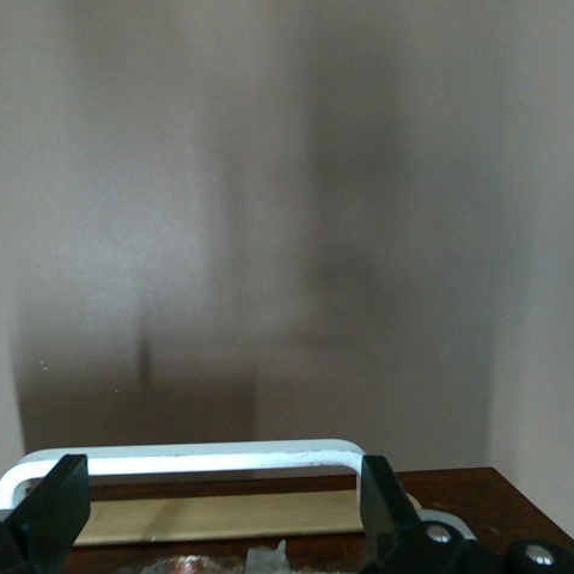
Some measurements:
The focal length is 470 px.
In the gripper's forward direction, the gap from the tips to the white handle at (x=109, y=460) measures 31mm.
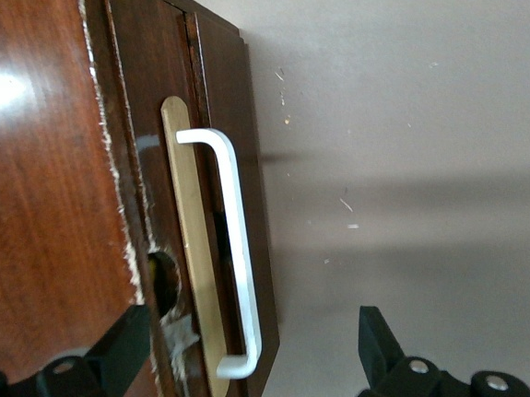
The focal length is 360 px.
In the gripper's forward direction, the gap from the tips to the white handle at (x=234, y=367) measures 65mm.
